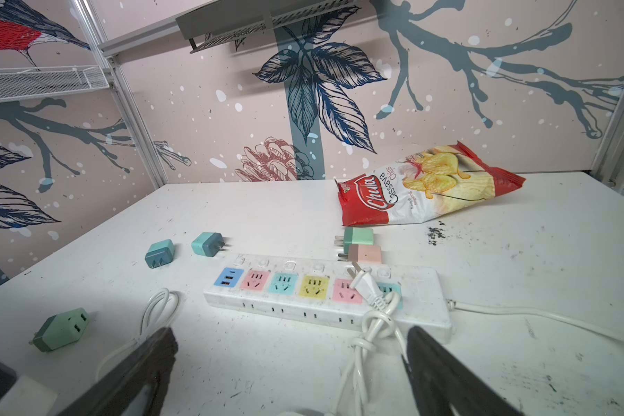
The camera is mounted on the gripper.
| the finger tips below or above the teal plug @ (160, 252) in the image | below |
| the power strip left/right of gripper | right |
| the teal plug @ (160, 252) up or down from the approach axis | down |
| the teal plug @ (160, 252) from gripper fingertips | 41.6 centimetres |
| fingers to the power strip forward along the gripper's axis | 15.8 centimetres |
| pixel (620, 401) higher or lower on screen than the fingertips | lower |
